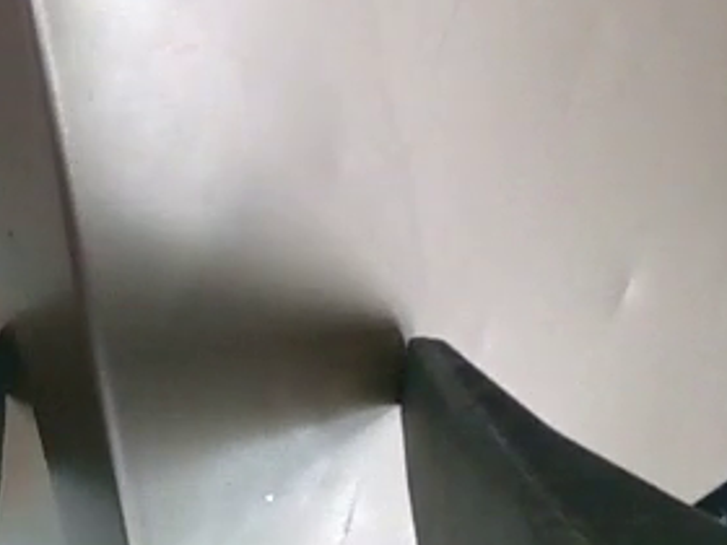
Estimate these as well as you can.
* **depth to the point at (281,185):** 12 cm
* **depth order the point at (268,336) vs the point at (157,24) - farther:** the point at (268,336)
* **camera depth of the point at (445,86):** 14 cm
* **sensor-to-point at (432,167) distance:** 14 cm
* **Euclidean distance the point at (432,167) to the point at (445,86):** 1 cm
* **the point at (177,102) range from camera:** 11 cm
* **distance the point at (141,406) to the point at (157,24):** 4 cm
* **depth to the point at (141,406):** 12 cm
